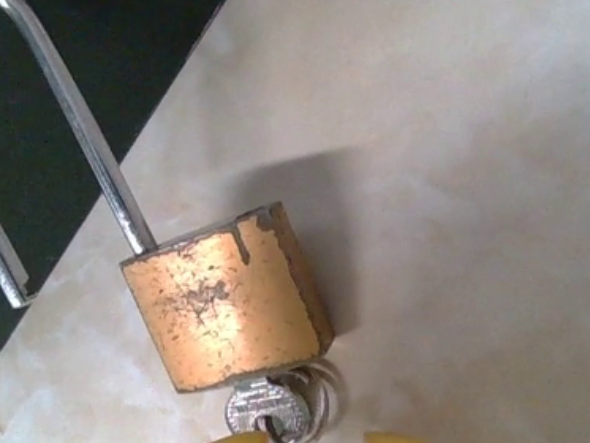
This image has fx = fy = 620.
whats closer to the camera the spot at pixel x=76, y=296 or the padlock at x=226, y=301 The padlock at x=226, y=301
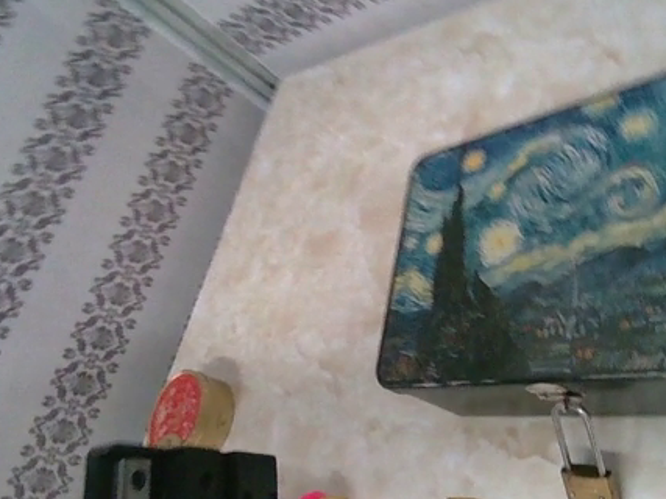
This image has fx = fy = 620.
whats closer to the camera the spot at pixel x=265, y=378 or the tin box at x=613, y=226 The tin box at x=613, y=226
